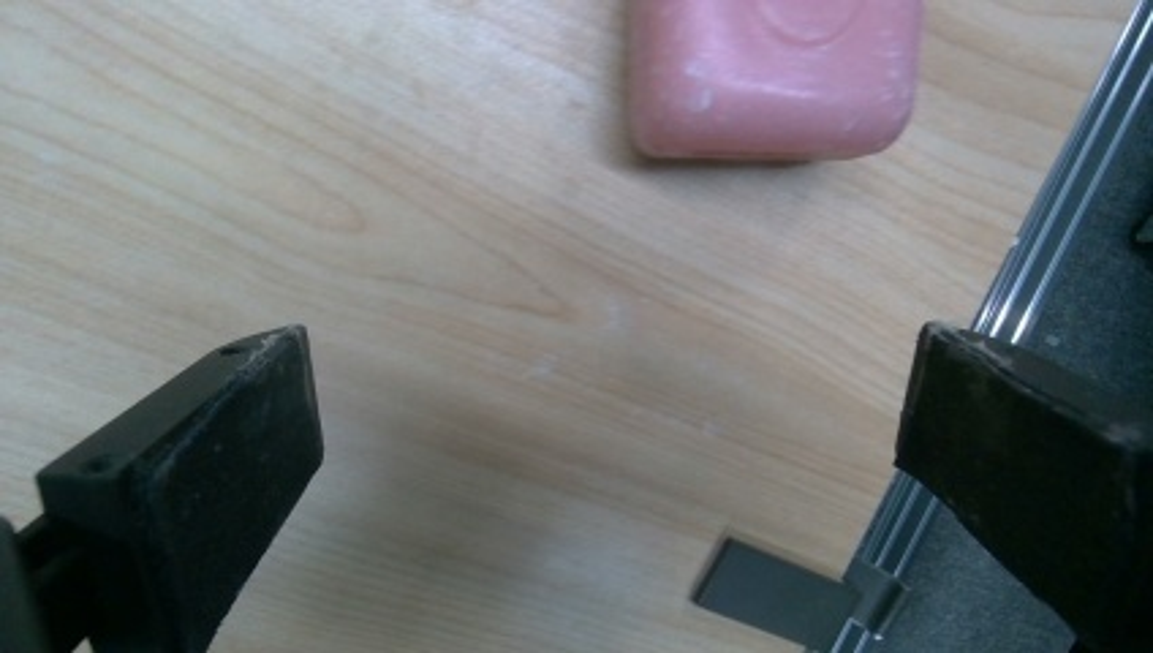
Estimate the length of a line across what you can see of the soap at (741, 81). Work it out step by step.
Physical span ~ 5.3 cm
Endpoints: (626, 81), (915, 81)
Span in the image = 915 - 626 = 289 px
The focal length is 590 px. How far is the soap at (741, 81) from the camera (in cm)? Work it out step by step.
Distance from the camera = focal length * physical span / span in the image = 590 * 5.3 / 289 = 10.8 cm
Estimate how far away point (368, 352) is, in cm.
13.3
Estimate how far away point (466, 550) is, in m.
0.145
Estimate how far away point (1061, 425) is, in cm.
6.3
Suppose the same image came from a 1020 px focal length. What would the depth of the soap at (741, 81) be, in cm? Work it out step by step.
Distance from the camera = focal length * physical span / span in the image = 1020 * 5.3 / 289 = 18.7 cm
